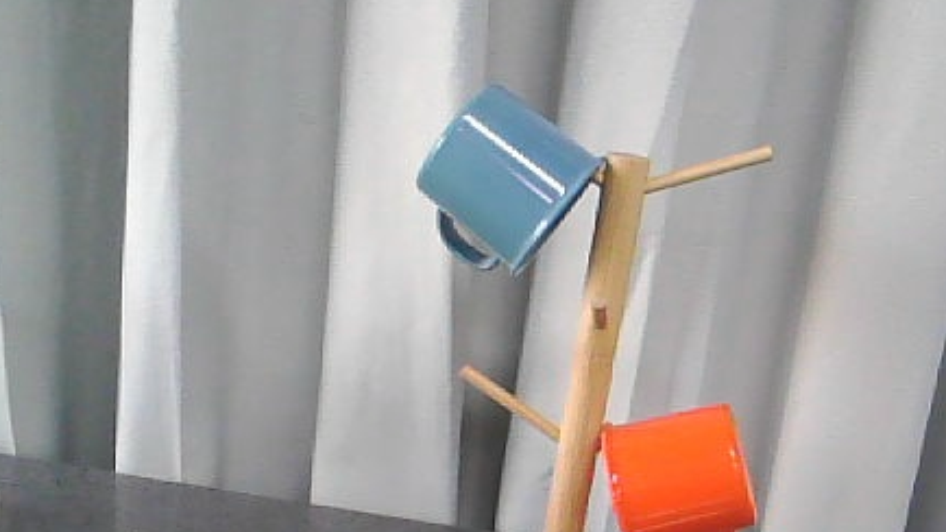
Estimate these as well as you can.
Edge to edge, the cup @ 502,175 spans 7 centimetres.
From the lens, the cup @ 502,175 is about 50 centimetres away.
